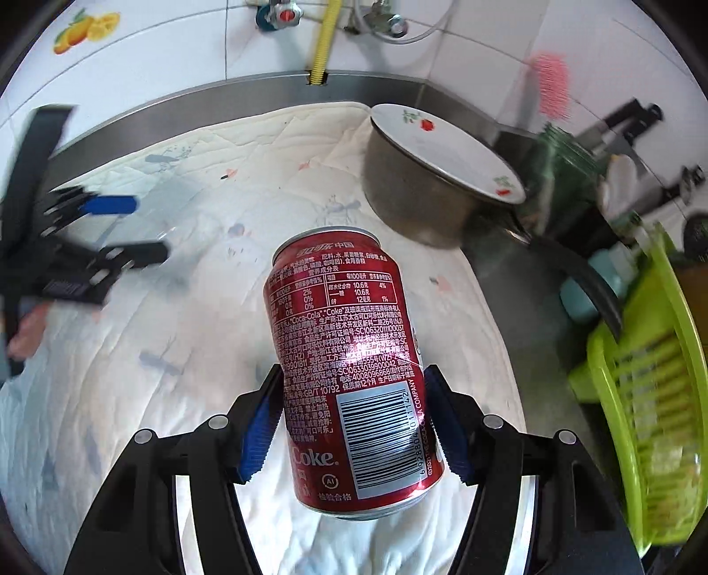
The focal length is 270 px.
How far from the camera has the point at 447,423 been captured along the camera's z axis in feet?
0.265

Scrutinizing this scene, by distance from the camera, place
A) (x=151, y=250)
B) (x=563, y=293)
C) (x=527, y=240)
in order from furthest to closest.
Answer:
1. (x=563, y=293)
2. (x=527, y=240)
3. (x=151, y=250)

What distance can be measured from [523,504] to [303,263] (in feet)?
0.860

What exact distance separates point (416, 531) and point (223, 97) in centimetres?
46.6

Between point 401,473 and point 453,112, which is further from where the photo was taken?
point 453,112

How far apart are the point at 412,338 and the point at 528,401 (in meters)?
0.209

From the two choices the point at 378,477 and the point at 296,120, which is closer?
the point at 378,477

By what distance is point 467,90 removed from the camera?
11.38 inches

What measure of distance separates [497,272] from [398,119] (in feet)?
0.711

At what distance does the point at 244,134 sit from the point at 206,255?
0.181 metres

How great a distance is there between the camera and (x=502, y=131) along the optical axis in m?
0.267

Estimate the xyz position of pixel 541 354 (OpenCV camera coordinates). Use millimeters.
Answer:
(209, 59, 245)

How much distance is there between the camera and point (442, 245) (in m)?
0.273

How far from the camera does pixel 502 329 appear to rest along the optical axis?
0.251 m

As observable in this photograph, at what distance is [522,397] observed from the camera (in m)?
0.216

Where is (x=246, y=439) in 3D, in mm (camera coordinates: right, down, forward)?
(-31, 41, 68)

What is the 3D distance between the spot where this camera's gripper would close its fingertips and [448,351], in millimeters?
121

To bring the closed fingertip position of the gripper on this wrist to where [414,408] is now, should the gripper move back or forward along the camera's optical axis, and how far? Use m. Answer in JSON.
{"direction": "back", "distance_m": 0.046}

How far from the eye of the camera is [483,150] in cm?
28.1

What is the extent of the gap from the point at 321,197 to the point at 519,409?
11.86 inches

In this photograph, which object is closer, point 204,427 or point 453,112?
point 204,427

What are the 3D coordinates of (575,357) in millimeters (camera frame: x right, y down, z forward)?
(277, 71, 251)

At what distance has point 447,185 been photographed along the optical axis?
0.202 meters

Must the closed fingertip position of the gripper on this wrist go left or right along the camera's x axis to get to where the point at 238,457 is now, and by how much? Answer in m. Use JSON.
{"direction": "left", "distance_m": 0.033}

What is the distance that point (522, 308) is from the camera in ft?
0.892

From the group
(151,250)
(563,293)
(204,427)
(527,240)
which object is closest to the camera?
(204,427)

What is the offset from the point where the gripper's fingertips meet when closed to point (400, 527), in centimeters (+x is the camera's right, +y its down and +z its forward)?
(3.1, 12.0, 0.9)
